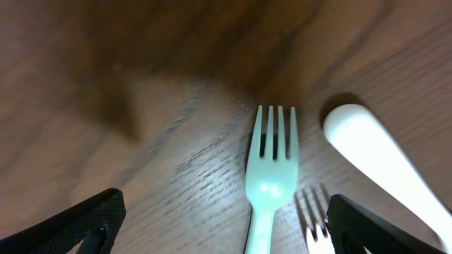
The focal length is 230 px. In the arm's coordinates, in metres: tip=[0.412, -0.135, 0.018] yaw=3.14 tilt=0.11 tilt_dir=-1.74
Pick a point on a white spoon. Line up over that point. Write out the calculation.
White spoon: pixel (357, 134)
Spot straight below the gripper: (222, 174)
Error right in the image ~ 0.063 m
Error up in the image ~ 0.026 m
Image right, in the arm's axes = (cos(yaw), sin(yaw)) = (cos(3.14), sin(3.14)) = (-1.000, 0.002)
Image up, in the arm's axes = (-sin(yaw), cos(yaw)) = (-0.002, -1.000)
Move = error right * image right + error up * image up = 0.063 * (-1.000, 0.002) + 0.026 * (-0.002, -1.000) = (-0.063, -0.026) m
New position = tip + move = (0.412, -0.135) + (-0.063, -0.026) = (0.349, -0.161) m
Length of the move = sqrt((-0.063)**2 + (-0.026)**2) = 0.068 m
Lined up before the move (within 0.02 m)? 0.068 >= 0.02, so no
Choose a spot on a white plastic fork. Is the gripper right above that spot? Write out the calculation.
White plastic fork: pixel (272, 173)
Spot straight below the gripper: (222, 174)
Error right in the image ~ 0.023 m
Error up in the image ~ 0.008 m
Image right, in the arm's axes = (cos(yaw), sin(yaw)) = (cos(3.14), sin(3.14)) = (-1.000, 0.002)
Image up, in the arm's axes = (-sin(yaw), cos(yaw)) = (-0.002, -1.000)
Move = error right * image right + error up * image up = 0.023 * (-1.000, 0.002) + 0.008 * (-0.002, -1.000) = (-0.023, -0.008) m
New position = tip + move = (0.412, -0.135) + (-0.023, -0.008) = (0.389, -0.143) m
Length of the move = sqrt((-0.023)**2 + (-0.008)**2) = 0.024 m
Lined up (within 0.02 m)? 0.024 >= 0.02, so no
